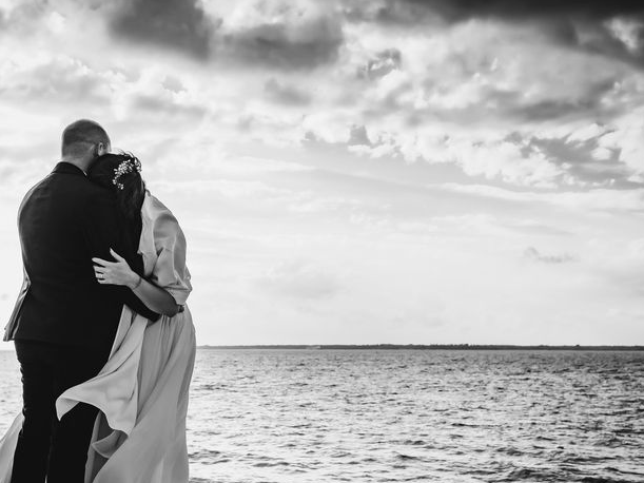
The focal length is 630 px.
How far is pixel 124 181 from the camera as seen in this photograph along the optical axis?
10.5ft

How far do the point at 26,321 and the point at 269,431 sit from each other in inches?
611

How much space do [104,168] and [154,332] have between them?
3.00ft

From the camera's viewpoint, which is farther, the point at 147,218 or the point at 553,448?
the point at 553,448

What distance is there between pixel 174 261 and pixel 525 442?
17.0 m

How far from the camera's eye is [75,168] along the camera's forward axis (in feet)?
10.4

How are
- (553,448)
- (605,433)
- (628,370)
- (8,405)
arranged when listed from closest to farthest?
(553,448) → (605,433) → (8,405) → (628,370)

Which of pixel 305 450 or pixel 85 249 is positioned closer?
pixel 85 249

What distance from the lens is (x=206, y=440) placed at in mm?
15555

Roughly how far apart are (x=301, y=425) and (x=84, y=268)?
58.5 ft

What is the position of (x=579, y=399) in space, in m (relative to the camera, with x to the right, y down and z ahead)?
(14.62, 8.99, 37.42)

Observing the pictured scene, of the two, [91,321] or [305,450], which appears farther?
[305,450]

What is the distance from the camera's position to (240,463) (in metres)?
12.0

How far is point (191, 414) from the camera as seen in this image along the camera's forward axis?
2241 cm

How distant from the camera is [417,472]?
39.4 feet

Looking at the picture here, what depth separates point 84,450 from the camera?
10.1 ft

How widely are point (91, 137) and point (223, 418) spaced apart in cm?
1947

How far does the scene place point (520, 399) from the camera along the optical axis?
1429 inches

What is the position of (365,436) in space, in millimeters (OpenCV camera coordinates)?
(1183, 5450, 17920)

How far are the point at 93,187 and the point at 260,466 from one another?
9.62 meters

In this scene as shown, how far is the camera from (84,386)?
2.99 m

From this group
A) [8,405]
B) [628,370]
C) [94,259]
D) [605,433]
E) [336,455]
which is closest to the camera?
[94,259]

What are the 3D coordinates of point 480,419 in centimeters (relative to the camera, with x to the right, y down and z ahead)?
(595, 673, 2455)
